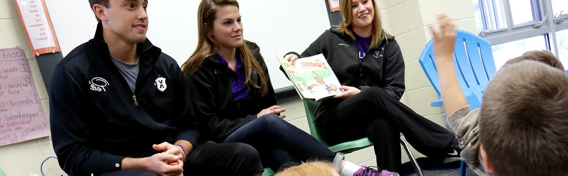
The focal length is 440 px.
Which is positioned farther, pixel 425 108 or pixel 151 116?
pixel 425 108

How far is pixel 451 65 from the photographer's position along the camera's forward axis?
41.7 inches

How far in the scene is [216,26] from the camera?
7.13 feet

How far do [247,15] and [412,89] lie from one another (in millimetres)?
1366

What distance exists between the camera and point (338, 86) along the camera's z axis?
2208 millimetres

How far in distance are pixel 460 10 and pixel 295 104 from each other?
4.70 ft

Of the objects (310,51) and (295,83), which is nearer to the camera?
(295,83)

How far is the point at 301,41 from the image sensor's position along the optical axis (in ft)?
9.77

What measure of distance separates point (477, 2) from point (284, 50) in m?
1.90

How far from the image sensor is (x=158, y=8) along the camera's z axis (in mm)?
2669

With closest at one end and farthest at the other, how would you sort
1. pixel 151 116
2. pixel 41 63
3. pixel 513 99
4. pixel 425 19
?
pixel 513 99, pixel 151 116, pixel 41 63, pixel 425 19

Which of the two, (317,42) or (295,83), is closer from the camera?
(295,83)

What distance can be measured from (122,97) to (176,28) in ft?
3.35

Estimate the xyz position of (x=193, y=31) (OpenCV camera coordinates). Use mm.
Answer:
(-542, -343, 2735)

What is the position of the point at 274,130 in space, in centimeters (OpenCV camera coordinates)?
(-4, 18, 189)

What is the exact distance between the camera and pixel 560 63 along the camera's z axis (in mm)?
1558

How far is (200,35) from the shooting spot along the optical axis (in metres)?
2.20

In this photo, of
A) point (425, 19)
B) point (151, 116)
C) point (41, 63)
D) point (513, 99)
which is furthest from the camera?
point (425, 19)

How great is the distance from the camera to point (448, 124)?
1065 mm

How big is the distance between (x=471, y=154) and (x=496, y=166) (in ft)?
0.81

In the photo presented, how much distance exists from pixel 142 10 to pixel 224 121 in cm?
59

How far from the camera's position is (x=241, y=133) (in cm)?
191

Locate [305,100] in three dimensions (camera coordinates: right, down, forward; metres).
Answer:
(0.11, 0.06, 2.16)
